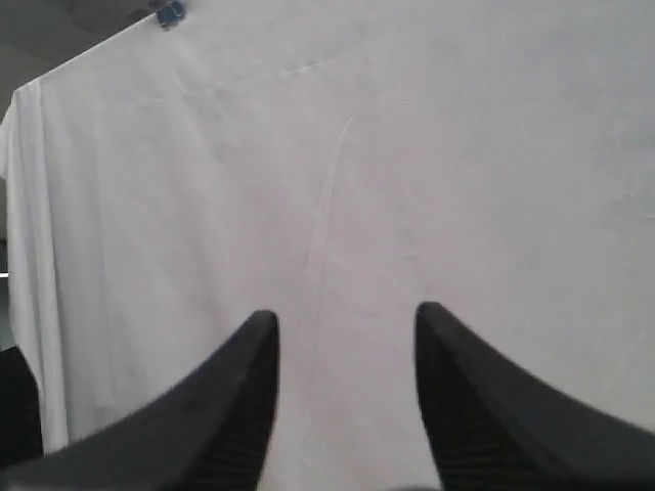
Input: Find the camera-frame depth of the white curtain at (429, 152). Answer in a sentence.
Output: It's 28.6 in away.
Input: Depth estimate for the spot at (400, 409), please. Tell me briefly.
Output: Somewhere near 28.5 in.
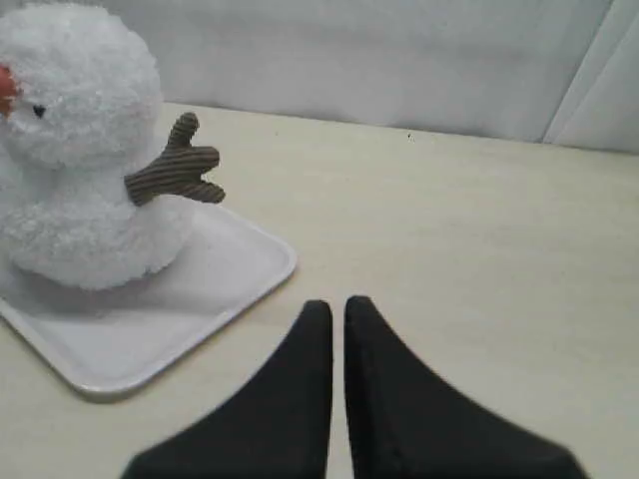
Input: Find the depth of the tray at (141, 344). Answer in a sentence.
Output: It's 13.3 in away.
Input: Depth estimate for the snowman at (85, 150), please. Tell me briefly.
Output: Somewhere near 11.7 in.
